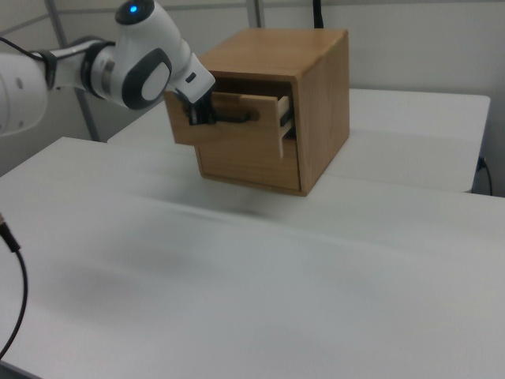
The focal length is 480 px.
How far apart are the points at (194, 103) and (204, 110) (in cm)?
5.3
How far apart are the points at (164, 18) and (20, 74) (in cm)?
27.9
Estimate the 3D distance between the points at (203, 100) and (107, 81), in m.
0.246
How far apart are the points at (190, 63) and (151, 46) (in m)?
0.110
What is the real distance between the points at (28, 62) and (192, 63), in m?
0.326
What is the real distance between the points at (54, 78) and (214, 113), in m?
0.399
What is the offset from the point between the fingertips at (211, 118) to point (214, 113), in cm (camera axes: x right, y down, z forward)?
0.6, -1.0, -0.3
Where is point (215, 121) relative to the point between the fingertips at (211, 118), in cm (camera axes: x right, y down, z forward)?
0.9, 1.0, -1.6
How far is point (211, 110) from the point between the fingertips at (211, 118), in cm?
2.2
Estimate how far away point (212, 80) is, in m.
0.897
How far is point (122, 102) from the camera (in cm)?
81.5
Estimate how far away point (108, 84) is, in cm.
80.6
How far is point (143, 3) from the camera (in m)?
0.795
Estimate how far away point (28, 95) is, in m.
0.620
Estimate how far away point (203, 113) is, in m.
1.063
